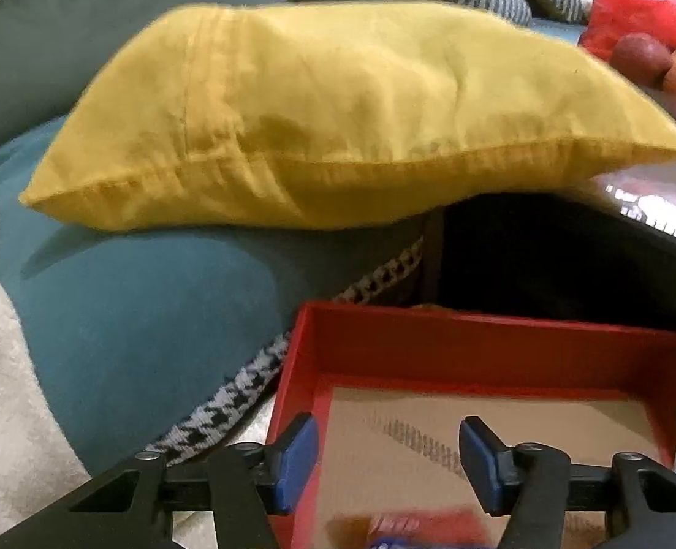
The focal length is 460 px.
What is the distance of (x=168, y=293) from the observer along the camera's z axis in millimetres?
239

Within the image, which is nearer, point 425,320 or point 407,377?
point 425,320

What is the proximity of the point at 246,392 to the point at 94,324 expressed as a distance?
0.329ft

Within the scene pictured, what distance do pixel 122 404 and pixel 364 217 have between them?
0.171 m

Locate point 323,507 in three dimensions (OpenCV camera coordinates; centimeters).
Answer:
(-1.1, 13.8, 24.9)

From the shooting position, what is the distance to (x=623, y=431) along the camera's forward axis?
27.5 cm

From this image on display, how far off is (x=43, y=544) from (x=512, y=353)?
290mm

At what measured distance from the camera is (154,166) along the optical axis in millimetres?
236

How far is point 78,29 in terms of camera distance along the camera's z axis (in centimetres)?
60.3

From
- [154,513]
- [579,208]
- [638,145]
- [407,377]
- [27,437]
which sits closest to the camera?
[154,513]

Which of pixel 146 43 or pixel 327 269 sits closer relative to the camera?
pixel 146 43

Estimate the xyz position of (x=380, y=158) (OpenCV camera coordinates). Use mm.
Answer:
(21, -61, 235)

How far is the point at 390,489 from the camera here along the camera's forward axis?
0.256 meters

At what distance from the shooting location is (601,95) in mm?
222

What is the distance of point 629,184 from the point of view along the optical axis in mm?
281

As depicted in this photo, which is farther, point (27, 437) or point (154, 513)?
point (27, 437)

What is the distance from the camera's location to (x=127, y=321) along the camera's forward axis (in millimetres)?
224

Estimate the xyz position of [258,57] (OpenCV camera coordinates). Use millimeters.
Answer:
(-48, -125, 240)

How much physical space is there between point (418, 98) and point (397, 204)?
62 millimetres

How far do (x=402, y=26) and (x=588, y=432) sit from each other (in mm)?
361

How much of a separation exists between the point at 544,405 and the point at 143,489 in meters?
0.296

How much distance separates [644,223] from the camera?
243mm

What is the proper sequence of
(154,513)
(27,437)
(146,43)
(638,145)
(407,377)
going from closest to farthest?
(154,513) → (27,437) → (638,145) → (146,43) → (407,377)
